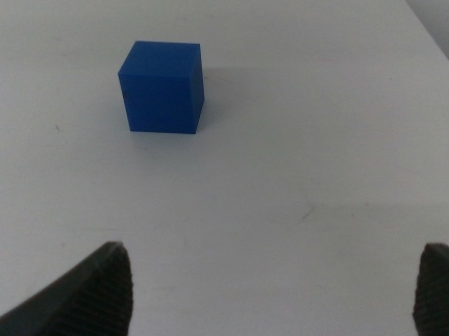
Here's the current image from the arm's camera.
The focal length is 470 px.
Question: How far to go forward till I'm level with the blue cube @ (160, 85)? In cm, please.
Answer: 23.2 cm more.

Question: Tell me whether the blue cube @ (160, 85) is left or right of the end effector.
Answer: Should be left.

